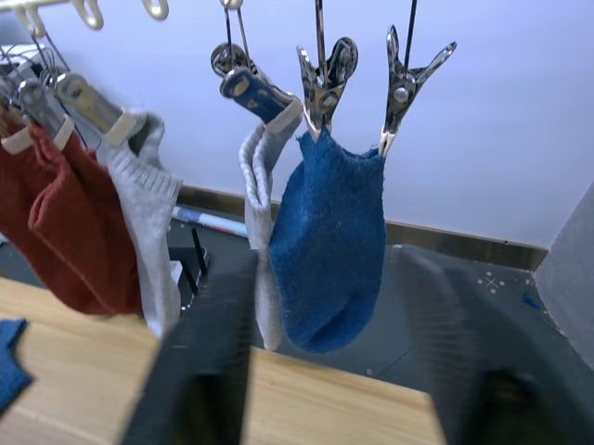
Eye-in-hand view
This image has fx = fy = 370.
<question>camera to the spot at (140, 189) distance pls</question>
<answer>9.0 inches.</answer>
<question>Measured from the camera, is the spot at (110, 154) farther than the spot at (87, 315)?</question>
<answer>No.</answer>
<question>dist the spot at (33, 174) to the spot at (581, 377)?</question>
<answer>43.0 inches.</answer>
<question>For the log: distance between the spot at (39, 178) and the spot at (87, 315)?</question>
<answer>5.8 inches.</answer>
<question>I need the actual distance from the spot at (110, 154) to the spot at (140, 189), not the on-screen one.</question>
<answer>1.1 inches.</answer>
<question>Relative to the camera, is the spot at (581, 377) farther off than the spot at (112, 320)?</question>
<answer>Yes.</answer>
